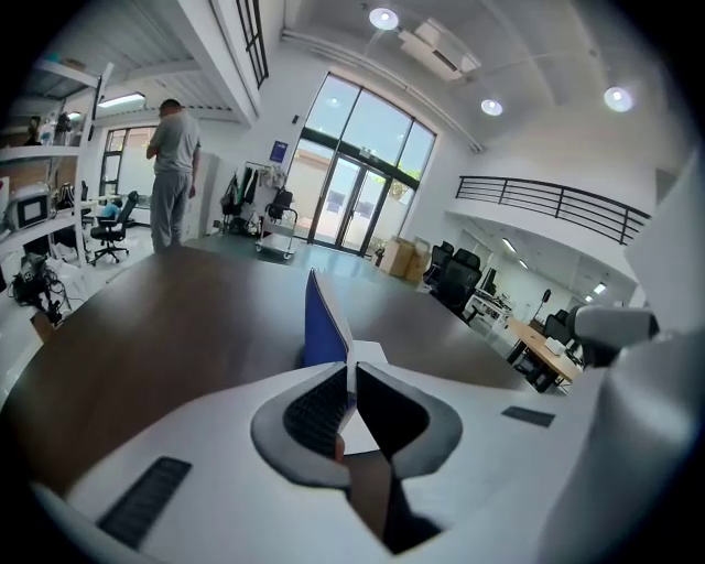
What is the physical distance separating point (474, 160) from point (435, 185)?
179.7 cm

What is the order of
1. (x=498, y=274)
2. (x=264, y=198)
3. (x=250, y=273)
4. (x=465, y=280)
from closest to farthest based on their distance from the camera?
(x=250, y=273), (x=465, y=280), (x=264, y=198), (x=498, y=274)

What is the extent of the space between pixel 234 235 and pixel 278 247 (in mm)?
1383

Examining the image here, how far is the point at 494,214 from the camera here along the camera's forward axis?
337.3cm

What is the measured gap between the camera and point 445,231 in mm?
5158

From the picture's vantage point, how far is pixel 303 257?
3196 millimetres

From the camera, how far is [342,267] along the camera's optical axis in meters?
3.49

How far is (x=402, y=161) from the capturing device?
4.03 metres

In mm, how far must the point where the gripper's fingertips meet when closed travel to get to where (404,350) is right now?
330

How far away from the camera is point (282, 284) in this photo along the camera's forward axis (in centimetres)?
47.6

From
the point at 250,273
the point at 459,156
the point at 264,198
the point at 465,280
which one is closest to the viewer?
the point at 250,273

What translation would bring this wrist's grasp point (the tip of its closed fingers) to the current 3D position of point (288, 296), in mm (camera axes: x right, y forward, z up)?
(-179, 326, 13)

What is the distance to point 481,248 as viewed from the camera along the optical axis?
20.052ft

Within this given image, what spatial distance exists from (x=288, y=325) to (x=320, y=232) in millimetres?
4281

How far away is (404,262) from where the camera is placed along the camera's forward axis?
14.147 ft

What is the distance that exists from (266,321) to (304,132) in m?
4.51

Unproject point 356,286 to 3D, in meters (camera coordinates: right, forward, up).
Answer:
(0.021, 0.647, -0.020)

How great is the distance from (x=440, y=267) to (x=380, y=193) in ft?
9.74

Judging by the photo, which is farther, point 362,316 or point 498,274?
point 498,274

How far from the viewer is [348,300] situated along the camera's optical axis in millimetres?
535

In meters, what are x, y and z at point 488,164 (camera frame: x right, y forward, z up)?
(4.103, 3.501, 3.505)

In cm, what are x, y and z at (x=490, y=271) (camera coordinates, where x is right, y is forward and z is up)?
(652.5, 644.5, 48.7)

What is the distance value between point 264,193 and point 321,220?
1567 millimetres

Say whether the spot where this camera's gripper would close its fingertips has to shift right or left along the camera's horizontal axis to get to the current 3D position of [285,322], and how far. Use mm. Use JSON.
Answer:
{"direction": "left", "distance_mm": 150}

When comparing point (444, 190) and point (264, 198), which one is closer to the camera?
point (264, 198)

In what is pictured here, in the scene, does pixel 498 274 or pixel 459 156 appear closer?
pixel 459 156

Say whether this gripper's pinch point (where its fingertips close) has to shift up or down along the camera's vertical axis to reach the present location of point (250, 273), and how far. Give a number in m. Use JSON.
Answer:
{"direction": "up", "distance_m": 0.078}
